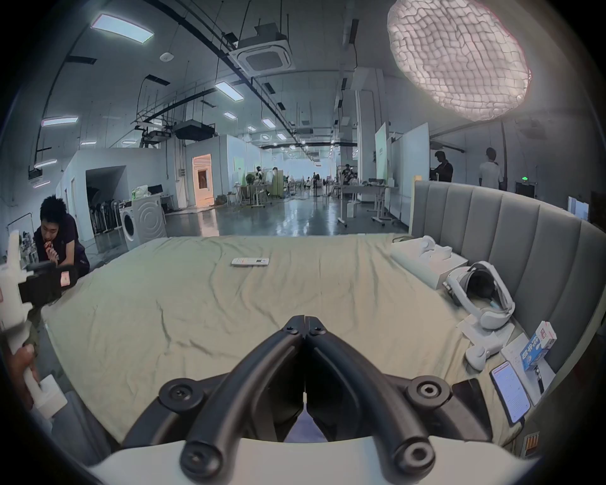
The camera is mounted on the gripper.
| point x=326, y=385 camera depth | 2.4in |
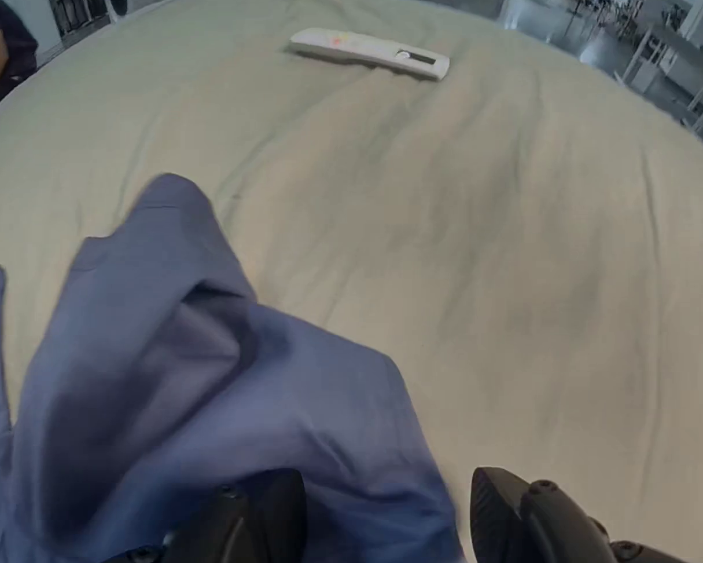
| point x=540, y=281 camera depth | 5.8in |
